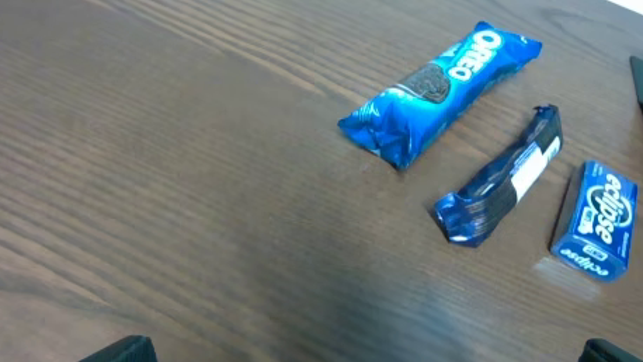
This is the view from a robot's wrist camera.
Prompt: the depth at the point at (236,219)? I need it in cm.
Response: 24.4 centimeters

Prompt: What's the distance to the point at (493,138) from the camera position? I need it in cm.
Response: 32.1 centimeters

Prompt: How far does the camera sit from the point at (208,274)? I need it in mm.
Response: 222 millimeters

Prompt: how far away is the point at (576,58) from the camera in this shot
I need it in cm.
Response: 41.7 centimeters

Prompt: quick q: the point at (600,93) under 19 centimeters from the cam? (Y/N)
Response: N

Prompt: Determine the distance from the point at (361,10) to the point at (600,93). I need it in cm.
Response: 22.3 centimeters

